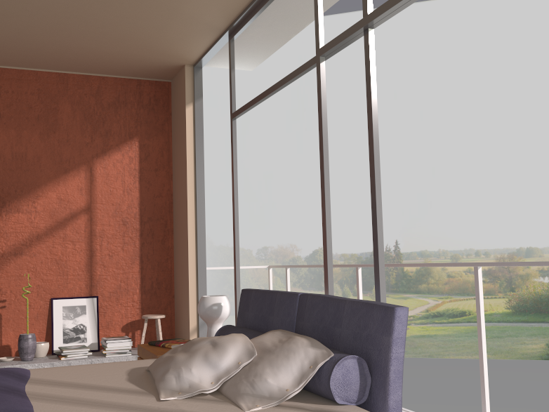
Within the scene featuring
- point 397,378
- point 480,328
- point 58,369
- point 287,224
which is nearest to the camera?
point 397,378

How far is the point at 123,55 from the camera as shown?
6017 mm

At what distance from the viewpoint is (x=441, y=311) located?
21.7 metres

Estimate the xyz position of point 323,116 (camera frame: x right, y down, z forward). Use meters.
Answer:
(0.30, -0.55, 3.82)

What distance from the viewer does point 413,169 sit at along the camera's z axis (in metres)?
22.3

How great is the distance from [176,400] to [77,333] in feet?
13.1

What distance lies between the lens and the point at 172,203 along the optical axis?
22.2 feet

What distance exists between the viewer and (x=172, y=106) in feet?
22.4

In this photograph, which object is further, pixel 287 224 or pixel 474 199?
pixel 287 224

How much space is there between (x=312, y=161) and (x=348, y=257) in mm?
3830

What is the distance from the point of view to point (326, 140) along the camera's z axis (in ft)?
12.5

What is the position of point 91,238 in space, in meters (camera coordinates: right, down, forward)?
(-1.89, 0.33, 6.38)

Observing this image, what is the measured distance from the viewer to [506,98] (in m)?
21.7

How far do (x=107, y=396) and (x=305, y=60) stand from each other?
22.2 m

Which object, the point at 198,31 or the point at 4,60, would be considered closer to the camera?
the point at 198,31

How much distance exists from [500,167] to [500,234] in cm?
228

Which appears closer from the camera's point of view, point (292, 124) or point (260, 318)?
point (260, 318)

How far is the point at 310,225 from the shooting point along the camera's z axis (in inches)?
913

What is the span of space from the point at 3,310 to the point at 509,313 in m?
18.6

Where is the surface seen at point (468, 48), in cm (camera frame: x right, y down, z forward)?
(683, -553, 2213)

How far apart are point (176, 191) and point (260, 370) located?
4.30m

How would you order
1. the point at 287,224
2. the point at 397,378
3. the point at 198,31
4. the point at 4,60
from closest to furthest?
the point at 397,378, the point at 198,31, the point at 4,60, the point at 287,224

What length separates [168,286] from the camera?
665 cm
